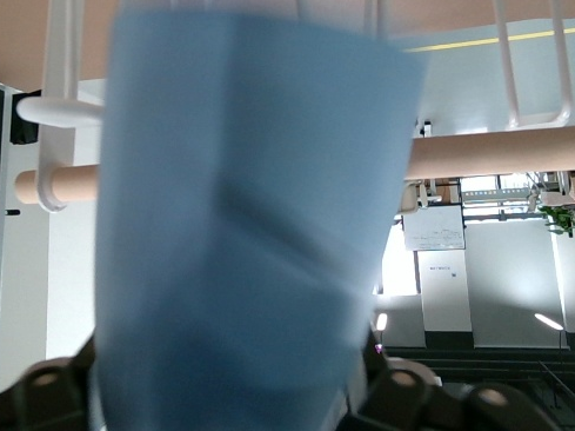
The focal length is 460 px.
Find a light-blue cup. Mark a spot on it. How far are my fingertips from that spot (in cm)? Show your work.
Where the fingertips would meet: at (239, 326), depth ≈ 16.4 cm
Light-blue cup: at (258, 131), depth ≈ 7.8 cm
Ahead = object depth - fingertip depth = 7.8 - 16.4 = -8.6 cm
Right of the fingertips ≈ 0.9 cm
Down from the fingertips ≈ -6.6 cm
Distance = √(ahead² + right² + down²) = √((-8.6)² + 0.9² + (-6.6)²) = 10.9 cm
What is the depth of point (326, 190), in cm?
8.3
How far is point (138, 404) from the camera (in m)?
0.090
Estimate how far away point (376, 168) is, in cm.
8.8
